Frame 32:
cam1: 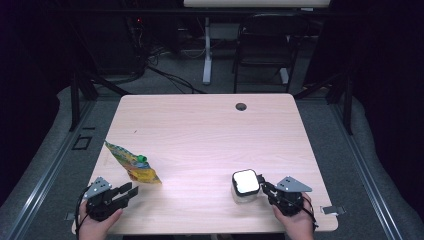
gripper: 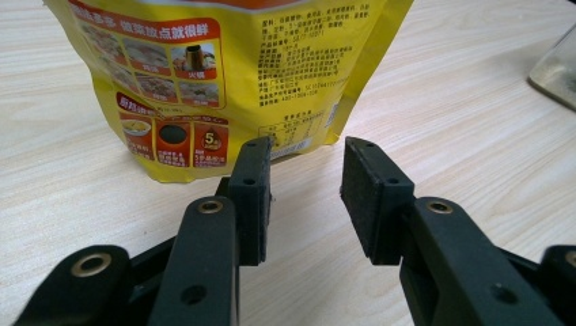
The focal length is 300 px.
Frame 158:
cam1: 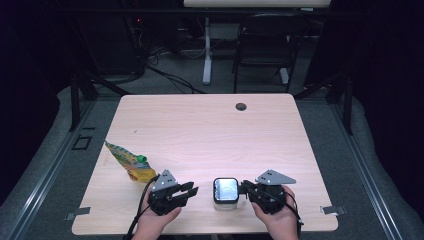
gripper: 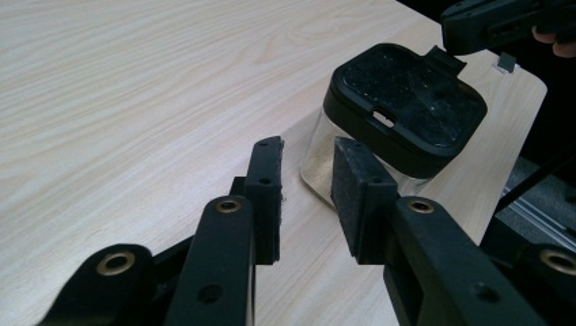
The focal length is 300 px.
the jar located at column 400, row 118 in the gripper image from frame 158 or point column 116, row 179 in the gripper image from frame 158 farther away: point column 116, row 179 in the gripper image from frame 158
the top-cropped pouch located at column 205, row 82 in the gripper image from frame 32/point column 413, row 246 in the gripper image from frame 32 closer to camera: point column 413, row 246 in the gripper image from frame 32
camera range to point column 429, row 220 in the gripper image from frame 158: 6.9 cm
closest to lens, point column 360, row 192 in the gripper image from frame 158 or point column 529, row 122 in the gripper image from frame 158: point column 360, row 192 in the gripper image from frame 158
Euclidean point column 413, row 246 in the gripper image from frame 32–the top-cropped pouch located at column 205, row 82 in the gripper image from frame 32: 8.8 cm
